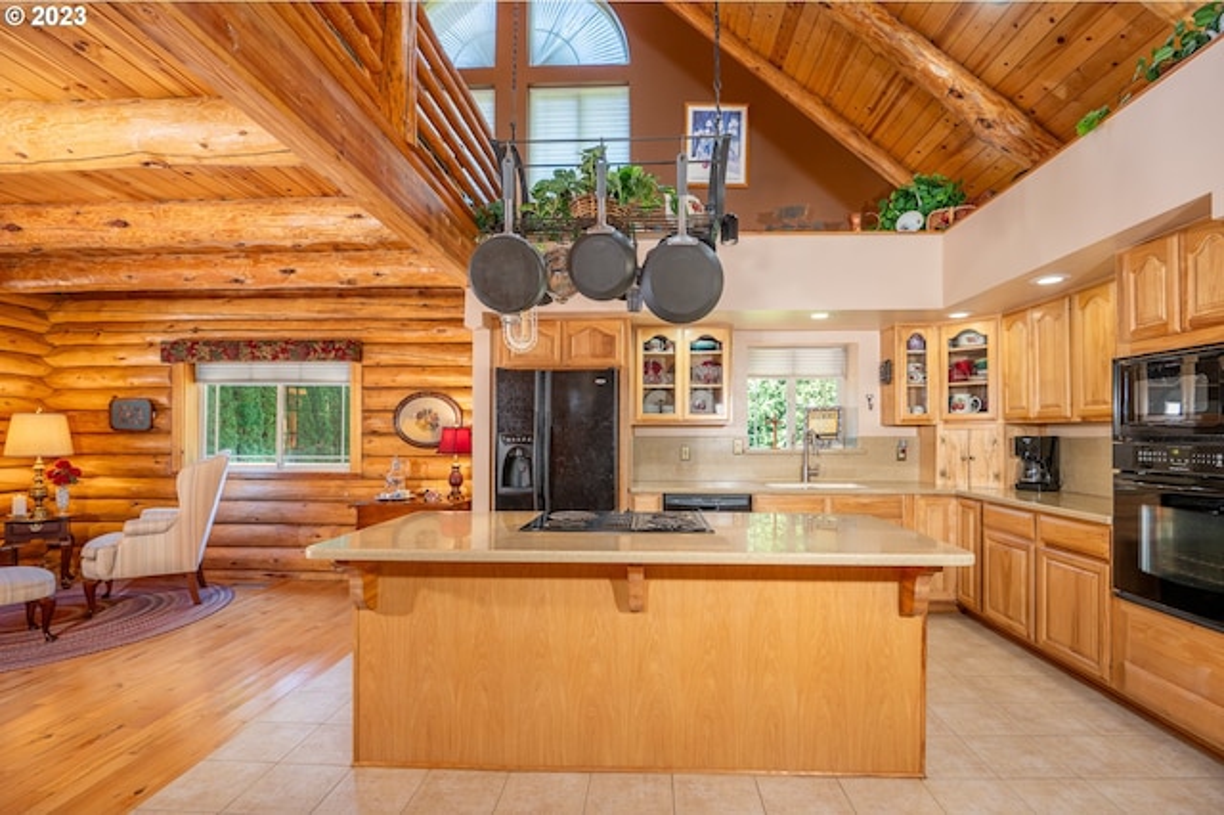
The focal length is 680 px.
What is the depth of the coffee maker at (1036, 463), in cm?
432.4
